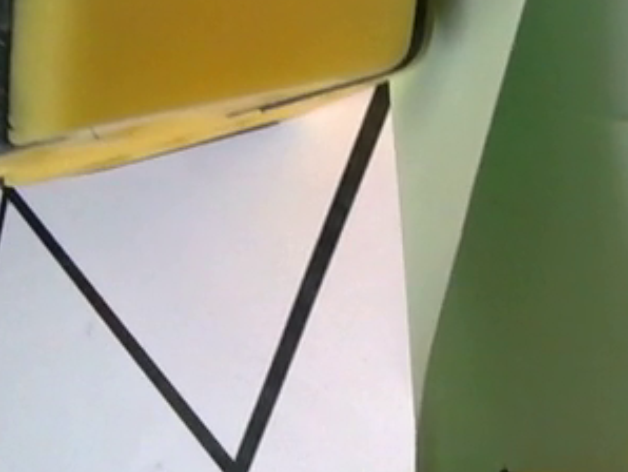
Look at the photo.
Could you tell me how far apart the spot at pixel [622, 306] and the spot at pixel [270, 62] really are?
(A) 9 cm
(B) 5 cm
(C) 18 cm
B
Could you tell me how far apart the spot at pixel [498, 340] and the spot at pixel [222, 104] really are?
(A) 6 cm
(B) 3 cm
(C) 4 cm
C
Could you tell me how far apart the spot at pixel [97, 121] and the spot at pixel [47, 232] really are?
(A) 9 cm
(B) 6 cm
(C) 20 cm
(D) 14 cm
D
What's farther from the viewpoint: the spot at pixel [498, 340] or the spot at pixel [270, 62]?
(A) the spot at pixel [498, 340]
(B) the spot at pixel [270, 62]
A
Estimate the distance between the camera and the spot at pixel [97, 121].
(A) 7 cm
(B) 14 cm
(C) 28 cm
A
